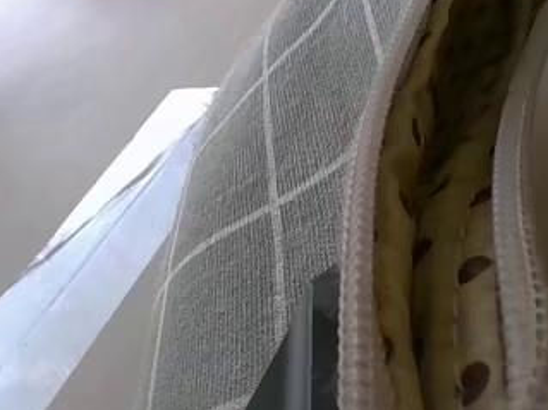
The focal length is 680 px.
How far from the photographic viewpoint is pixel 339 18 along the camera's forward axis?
0.13m

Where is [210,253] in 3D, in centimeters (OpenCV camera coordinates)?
(-1.2, 0.9, 13.2)

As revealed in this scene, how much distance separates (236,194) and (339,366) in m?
0.08

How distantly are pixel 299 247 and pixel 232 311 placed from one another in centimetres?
1.7

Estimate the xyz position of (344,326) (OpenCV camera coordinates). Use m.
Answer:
(0.007, 0.011, 0.062)

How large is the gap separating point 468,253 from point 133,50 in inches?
13.16

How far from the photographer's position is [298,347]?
70mm

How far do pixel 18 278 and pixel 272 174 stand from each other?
0.16m

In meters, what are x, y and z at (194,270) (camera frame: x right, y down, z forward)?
(-0.015, 0.013, 0.133)

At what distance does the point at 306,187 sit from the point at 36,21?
1.505 feet

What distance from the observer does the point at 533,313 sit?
0.197 ft

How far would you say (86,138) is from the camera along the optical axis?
1.045ft

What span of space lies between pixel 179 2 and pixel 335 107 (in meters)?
0.31

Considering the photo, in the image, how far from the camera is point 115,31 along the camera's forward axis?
16.47 inches

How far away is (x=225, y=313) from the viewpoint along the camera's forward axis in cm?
11.9

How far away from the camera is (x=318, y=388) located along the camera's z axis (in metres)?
0.06

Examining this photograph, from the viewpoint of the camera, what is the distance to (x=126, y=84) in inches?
13.57

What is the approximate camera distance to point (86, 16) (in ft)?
1.55
